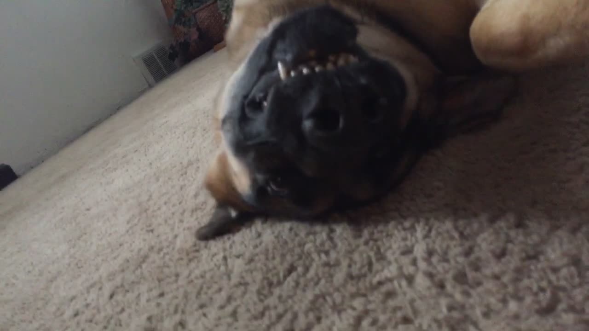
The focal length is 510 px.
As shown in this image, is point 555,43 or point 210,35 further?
point 210,35

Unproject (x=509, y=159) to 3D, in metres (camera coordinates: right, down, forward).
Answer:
(0.38, -0.01, 0.90)

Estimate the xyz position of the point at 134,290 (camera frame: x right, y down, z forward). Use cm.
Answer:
(-31, 25, 100)

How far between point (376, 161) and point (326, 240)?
17 centimetres

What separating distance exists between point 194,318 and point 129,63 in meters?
3.23

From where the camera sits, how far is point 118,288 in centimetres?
104

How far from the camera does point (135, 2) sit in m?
3.89

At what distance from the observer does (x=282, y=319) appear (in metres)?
0.79

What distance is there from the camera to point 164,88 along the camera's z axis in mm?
3289

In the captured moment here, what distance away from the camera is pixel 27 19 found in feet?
10.3

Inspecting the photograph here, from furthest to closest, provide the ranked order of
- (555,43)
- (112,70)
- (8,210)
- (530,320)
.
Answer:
(112,70) → (8,210) → (555,43) → (530,320)

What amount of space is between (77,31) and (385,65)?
306cm

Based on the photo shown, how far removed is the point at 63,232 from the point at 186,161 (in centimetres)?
41

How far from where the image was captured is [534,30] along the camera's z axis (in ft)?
2.59

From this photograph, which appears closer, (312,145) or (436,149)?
(312,145)

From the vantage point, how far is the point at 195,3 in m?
3.89

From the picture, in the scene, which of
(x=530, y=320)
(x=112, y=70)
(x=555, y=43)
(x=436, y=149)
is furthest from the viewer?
(x=112, y=70)

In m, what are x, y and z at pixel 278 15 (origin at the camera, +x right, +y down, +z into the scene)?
(-0.03, -0.32, 1.10)

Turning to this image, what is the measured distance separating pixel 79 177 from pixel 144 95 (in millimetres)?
1562

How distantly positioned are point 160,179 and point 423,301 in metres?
0.97

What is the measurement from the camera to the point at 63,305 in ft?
3.53

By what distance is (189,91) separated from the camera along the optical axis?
8.47ft

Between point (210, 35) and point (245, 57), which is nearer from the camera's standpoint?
point (245, 57)
